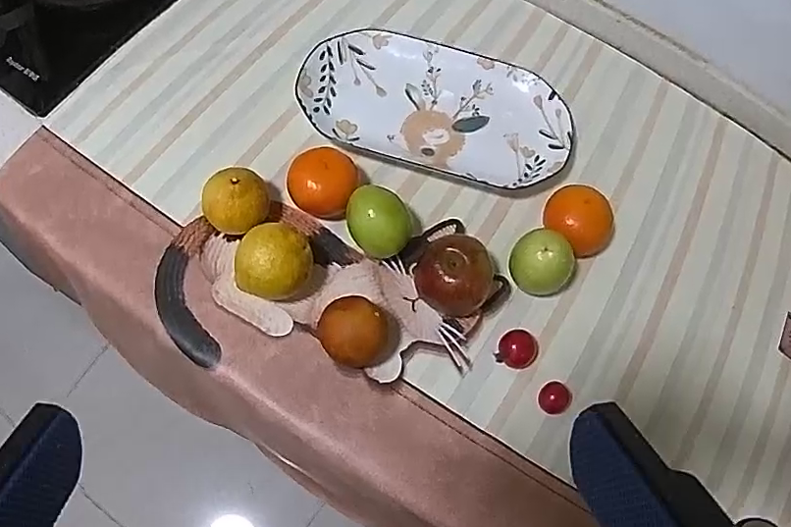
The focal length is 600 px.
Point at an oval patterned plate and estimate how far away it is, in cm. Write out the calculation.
Pixel: (437, 107)
Edges: (301, 68), (572, 146)
Size in pixels = sqrt((572 - 301)^2 + (146 - 68)^2) = 282 px
Real size: about 28.3 cm
Distance from the camera = focal length * real size / size in pixels = 600 * 28.3 / 282 = 60.2 cm
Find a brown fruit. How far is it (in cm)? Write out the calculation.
Pixel: (355, 329)
Edges: (321, 316), (386, 348)
Size in pixels = sqrt((386 - 321)^2 + (348 - 316)^2) = 72 px
Real size: about 5.5 cm
Distance from the camera = focal length * real size / size in pixels = 600 * 5.5 / 72 = 45.8 cm
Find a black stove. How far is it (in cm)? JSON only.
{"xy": [38, 32], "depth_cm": 67.0}
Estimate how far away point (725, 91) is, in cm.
58.4
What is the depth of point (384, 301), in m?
0.508
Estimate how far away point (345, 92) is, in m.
0.604
